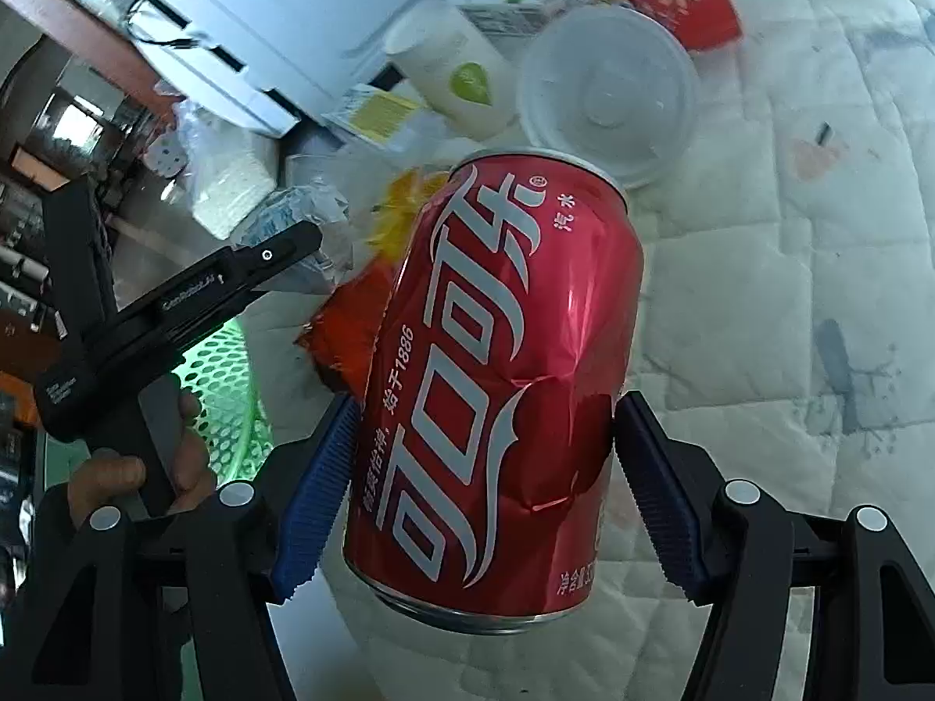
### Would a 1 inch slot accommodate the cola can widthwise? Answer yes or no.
no

